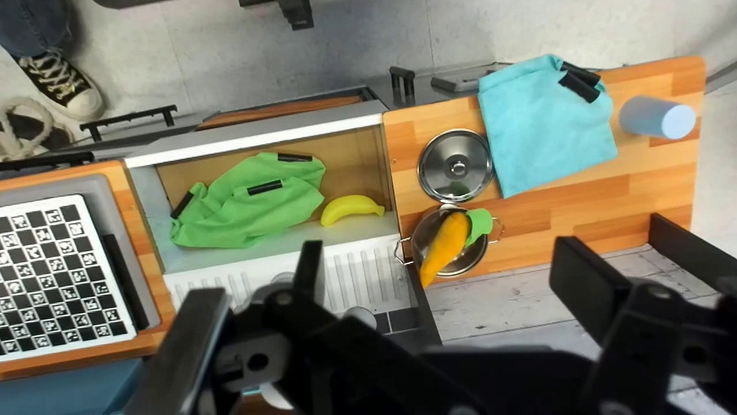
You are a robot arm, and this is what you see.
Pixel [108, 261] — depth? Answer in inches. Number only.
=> 21.7
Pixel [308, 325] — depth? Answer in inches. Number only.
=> 3.7
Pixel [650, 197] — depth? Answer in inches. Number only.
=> 22.0
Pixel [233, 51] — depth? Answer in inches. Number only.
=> 41.3
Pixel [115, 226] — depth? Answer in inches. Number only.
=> 21.5
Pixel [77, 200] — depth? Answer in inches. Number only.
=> 20.6
